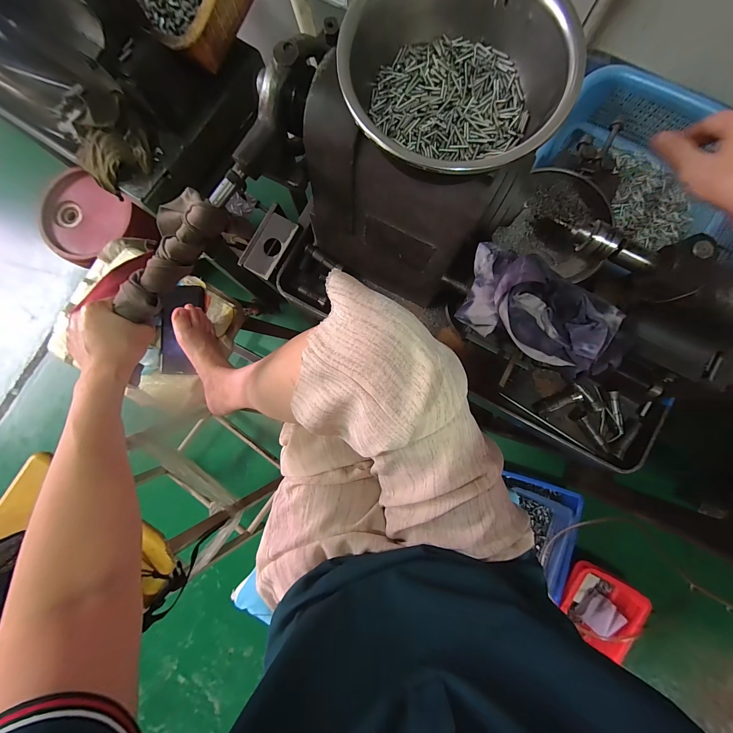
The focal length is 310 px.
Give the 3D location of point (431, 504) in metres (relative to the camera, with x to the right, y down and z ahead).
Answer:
(0.069, 0.147, 0.330)

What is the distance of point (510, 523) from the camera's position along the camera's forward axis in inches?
13.95

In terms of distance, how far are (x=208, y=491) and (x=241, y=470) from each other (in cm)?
49.7

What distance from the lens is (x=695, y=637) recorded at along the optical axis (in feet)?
3.49

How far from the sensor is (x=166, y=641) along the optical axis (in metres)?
1.22

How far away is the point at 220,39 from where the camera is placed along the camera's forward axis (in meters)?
0.56

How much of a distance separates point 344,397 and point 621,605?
4.523 feet

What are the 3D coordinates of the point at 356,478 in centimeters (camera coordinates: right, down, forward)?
(-1.3, 14.0, 38.7)

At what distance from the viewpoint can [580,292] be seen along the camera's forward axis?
324 millimetres

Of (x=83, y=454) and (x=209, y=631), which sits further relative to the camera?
(x=209, y=631)

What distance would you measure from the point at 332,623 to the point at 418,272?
42.3 cm

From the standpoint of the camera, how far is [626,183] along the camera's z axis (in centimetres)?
51.1

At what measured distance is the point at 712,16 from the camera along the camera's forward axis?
45.2cm

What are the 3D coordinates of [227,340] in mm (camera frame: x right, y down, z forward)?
(-262, -49, 584)

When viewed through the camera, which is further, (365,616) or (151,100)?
(151,100)

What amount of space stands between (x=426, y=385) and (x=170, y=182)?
2.126 feet

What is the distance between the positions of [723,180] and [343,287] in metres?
0.32

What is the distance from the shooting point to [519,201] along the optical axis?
1.044 feet

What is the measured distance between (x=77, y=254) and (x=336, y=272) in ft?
3.54

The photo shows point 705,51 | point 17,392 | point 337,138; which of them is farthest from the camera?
point 17,392

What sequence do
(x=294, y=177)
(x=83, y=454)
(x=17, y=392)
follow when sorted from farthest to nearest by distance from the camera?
(x=17, y=392) → (x=294, y=177) → (x=83, y=454)

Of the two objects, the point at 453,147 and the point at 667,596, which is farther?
the point at 667,596

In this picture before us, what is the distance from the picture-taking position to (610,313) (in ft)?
1.07
